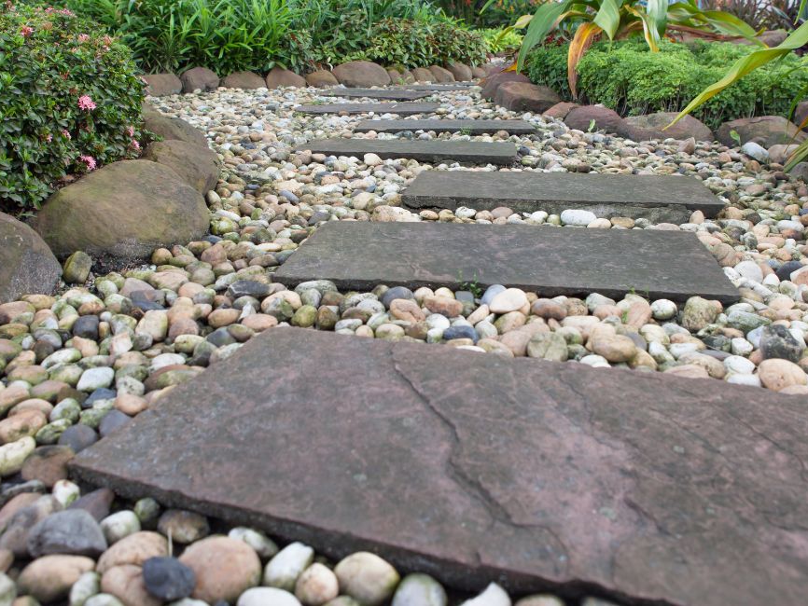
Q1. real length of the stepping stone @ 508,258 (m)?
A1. 0.58

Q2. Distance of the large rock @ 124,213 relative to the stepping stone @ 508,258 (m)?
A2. 0.55

